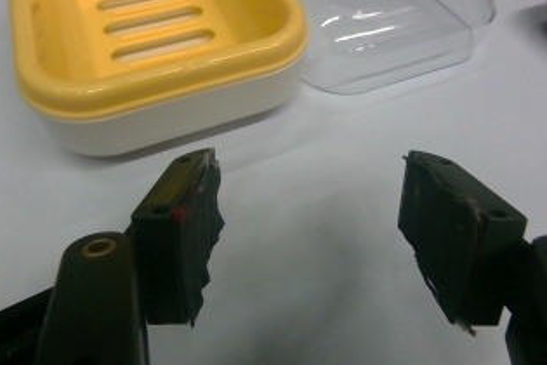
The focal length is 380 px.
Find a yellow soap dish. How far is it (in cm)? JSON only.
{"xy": [162, 40], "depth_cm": 15.9}
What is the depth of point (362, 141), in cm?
14.7
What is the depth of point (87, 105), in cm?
10.6
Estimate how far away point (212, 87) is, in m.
0.12
